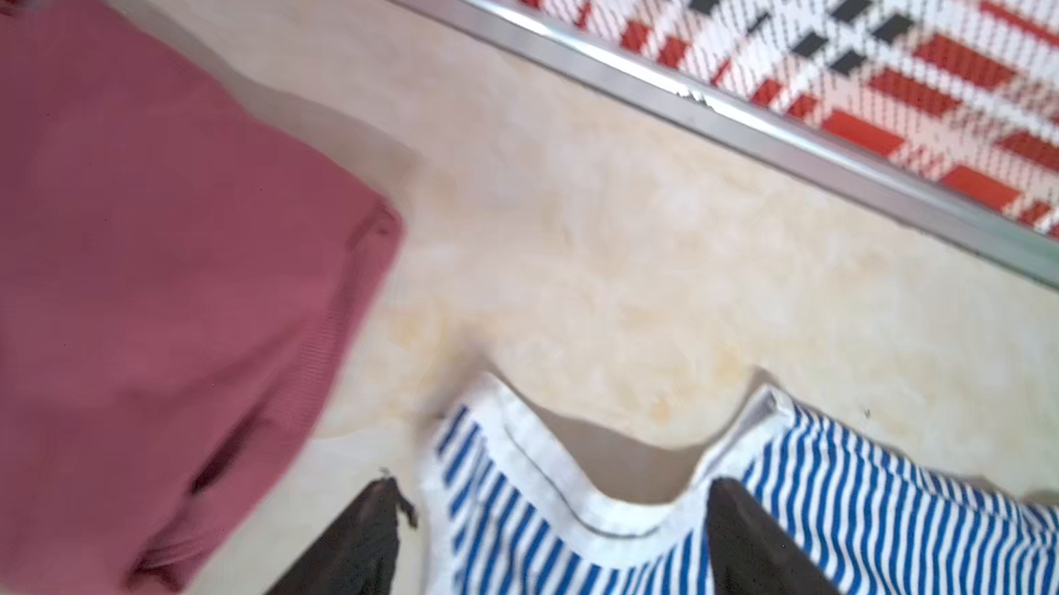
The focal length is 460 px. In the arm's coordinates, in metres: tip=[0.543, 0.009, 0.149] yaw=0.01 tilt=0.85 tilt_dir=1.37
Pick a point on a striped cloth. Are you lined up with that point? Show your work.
Striped cloth: pixel (566, 571)
Where the gripper would land if lowered vertically: (475, 465)
Error right in the picture ≈ 0.044 m
Error up in the picture ≈ -0.042 m
Picture right, in the arm's axes = (cos(yaw), sin(yaw)) = (cos(0.01), sin(0.01)) = (1.000, 0.010)
Picture up, in the arm's axes = (-sin(yaw), cos(yaw)) = (-0.010, 1.000)
Move = error right × picture right + error up × picture up = 0.044 × (1.000, 0.010) + (-0.042) × (-0.010, 1.000) = (0.044, -0.042) m
Target = tip + move = (0.543, 0.009) + (0.044, -0.042) = (0.587, -0.033) m
Distance to move = √(0.044² + (-0.042)²) = 0.061 m
Lined up (within 0.02 m)? 0.061 ≥ 0.02, so no
